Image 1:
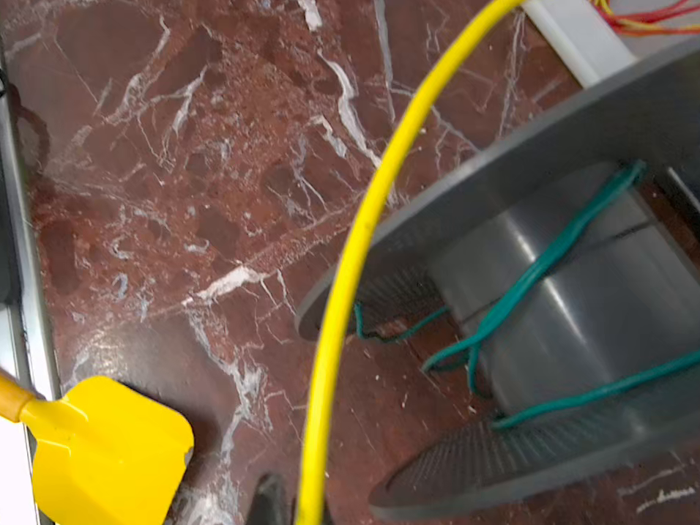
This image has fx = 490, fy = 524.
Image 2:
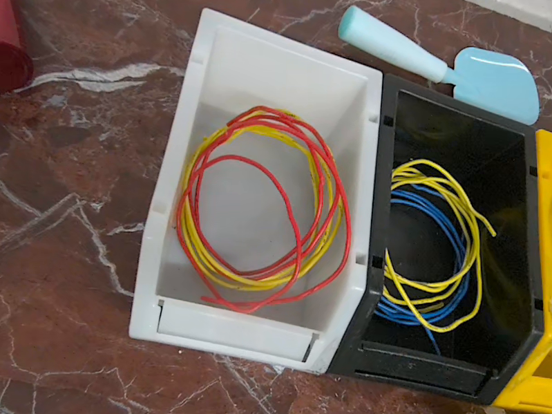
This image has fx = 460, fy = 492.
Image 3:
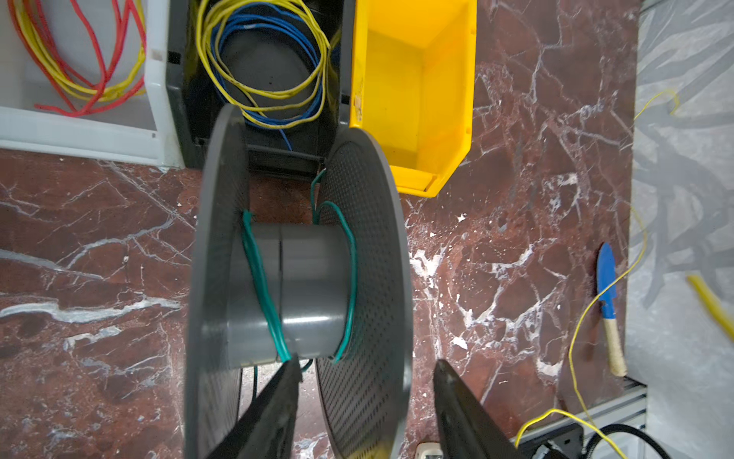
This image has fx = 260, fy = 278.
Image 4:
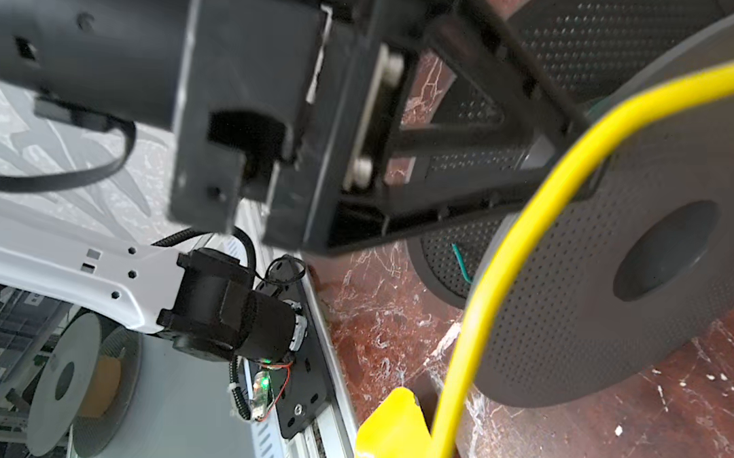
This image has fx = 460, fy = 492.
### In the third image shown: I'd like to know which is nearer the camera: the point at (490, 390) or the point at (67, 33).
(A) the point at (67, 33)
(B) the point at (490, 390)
(A)

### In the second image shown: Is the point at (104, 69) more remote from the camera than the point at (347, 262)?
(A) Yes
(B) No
(A)

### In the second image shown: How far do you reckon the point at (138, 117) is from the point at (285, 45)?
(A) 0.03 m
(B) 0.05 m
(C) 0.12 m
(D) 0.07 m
(C)

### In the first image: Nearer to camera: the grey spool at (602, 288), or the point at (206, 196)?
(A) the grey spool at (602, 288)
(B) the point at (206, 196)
(A)

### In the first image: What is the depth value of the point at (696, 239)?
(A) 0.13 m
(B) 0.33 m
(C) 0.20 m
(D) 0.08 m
(B)

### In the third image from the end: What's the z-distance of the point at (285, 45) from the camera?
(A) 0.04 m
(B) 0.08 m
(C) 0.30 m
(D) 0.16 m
(C)

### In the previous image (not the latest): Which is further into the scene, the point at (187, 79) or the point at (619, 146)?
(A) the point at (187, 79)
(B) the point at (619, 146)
(B)

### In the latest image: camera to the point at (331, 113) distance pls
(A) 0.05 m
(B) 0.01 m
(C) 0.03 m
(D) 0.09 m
(D)

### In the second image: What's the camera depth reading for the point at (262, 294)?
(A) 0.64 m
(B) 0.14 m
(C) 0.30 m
(C)

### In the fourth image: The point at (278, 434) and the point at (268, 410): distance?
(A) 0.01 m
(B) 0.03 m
(B)

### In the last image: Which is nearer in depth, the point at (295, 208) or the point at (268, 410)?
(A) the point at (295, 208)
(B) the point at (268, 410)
(A)

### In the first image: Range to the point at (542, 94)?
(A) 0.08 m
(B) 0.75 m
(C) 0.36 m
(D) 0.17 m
(C)

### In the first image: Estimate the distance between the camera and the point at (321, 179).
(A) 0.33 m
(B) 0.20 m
(A)

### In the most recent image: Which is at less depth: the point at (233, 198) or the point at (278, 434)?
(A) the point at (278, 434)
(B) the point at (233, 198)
(B)

